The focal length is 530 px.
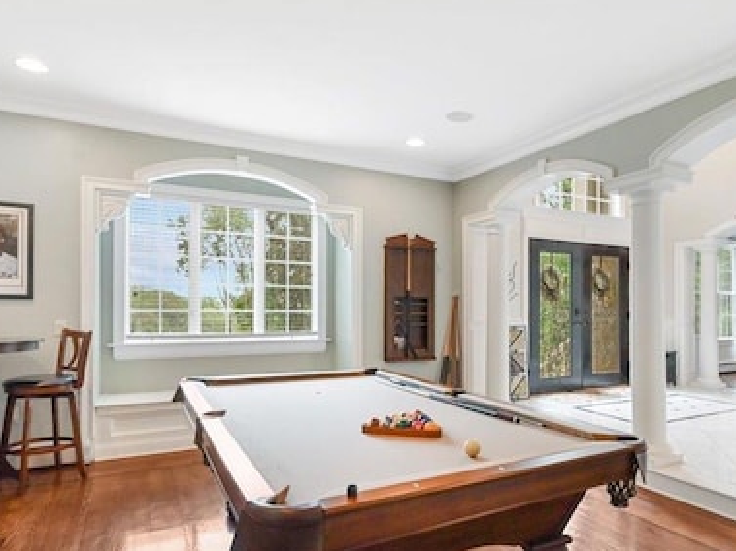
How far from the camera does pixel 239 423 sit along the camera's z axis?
2.29m

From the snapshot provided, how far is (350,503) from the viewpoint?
124 cm

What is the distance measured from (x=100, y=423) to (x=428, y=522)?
13.0 ft

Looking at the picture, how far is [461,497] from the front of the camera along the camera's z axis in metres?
1.35

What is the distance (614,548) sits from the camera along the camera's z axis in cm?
246

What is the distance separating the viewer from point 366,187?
17.8 ft

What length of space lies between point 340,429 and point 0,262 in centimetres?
335

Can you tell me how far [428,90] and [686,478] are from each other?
3.09m

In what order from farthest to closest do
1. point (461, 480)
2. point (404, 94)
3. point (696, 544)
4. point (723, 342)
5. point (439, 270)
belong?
point (723, 342) > point (439, 270) > point (404, 94) > point (696, 544) > point (461, 480)

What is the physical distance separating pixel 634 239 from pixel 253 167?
131 inches

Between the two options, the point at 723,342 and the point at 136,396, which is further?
the point at 723,342

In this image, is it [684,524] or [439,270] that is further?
[439,270]

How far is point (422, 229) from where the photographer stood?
18.5 feet

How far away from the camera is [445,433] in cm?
200

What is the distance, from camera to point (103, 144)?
4593 mm

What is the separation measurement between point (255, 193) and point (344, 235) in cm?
110

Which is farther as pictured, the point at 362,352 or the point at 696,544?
the point at 362,352

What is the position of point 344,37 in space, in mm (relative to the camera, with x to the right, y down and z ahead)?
(-102, -1326, 3079)

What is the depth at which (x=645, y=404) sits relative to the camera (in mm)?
3438

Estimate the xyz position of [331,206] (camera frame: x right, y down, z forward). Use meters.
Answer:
(-0.31, -0.66, 5.28)

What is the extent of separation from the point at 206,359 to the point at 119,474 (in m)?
1.47

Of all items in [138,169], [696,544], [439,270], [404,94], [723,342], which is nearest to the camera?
[696,544]

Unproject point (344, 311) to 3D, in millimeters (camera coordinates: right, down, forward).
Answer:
(-196, 379, 5567)
